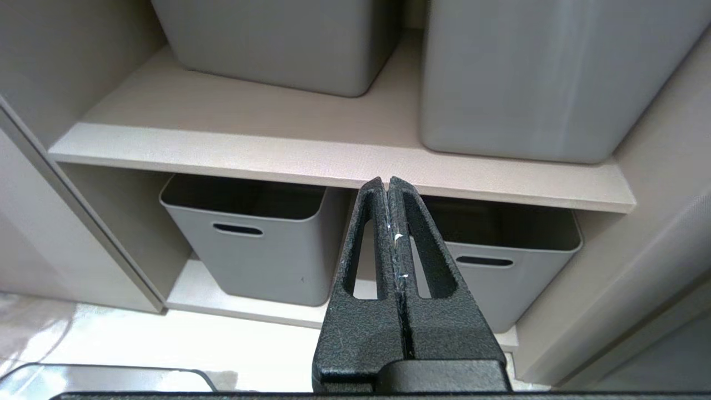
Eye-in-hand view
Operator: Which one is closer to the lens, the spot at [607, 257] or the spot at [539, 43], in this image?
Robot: That would be the spot at [539, 43].
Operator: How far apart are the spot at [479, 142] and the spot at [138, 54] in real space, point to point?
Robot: I'd say 57.8 cm.
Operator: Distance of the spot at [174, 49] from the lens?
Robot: The spot at [174, 49] sits about 57.7 cm away.
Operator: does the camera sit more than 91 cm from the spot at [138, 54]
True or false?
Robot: False.
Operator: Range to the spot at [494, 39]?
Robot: It's about 33.9 cm away.
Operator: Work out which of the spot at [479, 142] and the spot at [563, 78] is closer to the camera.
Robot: Pretty sure it's the spot at [563, 78].
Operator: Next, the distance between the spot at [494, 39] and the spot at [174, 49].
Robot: Roughly 49.3 cm.
